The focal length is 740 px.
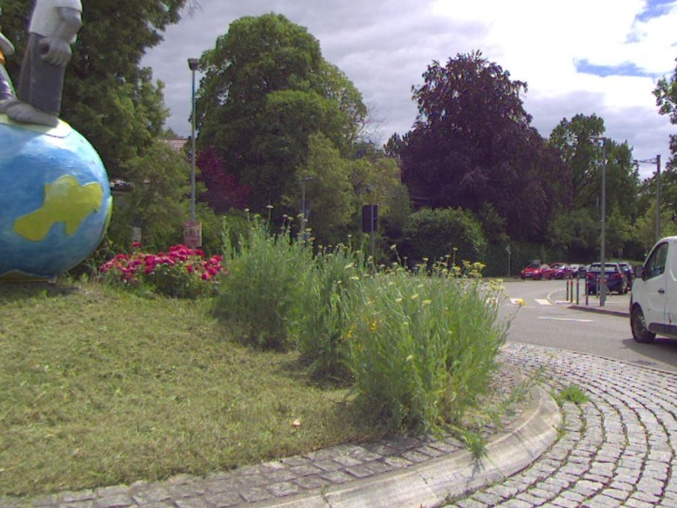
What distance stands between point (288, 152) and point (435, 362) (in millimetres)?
36183

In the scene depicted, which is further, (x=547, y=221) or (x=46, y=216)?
(x=547, y=221)

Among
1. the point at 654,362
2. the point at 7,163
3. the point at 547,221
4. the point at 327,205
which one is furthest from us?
the point at 547,221

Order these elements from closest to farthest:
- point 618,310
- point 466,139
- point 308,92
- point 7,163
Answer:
point 7,163 < point 618,310 < point 308,92 < point 466,139

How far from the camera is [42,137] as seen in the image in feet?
25.9

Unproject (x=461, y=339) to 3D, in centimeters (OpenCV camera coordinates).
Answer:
(99, 66, 592)

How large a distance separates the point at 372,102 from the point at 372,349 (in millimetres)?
42575

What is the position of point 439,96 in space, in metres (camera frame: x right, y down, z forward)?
(10.88, -16.16, 78.89)

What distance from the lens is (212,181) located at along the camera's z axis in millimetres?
38795

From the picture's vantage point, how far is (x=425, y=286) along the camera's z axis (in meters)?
8.28

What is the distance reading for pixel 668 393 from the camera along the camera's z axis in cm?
787

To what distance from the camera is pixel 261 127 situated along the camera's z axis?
43.0 metres

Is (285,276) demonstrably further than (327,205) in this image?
No

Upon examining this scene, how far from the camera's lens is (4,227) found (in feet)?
25.4

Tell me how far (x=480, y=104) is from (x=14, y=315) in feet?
236

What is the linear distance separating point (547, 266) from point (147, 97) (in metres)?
44.6

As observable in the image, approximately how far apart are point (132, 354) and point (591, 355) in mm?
7236

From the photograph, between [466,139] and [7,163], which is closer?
[7,163]

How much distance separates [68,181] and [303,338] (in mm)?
3047

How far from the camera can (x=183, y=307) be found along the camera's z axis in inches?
334

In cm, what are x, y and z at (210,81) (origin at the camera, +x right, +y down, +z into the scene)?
(-772, -1008, 4517)

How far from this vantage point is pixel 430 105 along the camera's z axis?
73.1 meters

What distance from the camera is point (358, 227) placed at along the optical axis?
4831cm
